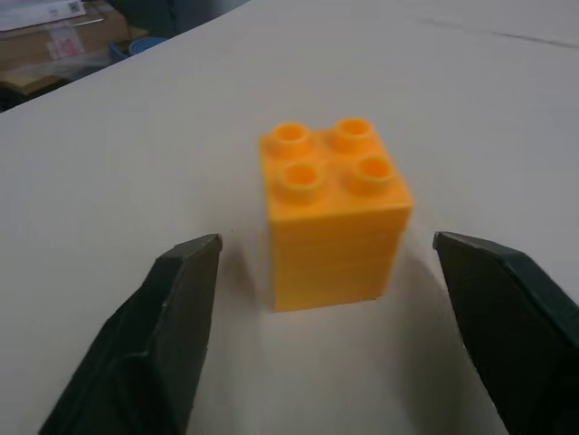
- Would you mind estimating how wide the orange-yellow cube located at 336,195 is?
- 0.031 m
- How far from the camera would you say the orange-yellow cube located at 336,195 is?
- 0.080 m
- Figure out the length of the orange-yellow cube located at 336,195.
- 0.048 m
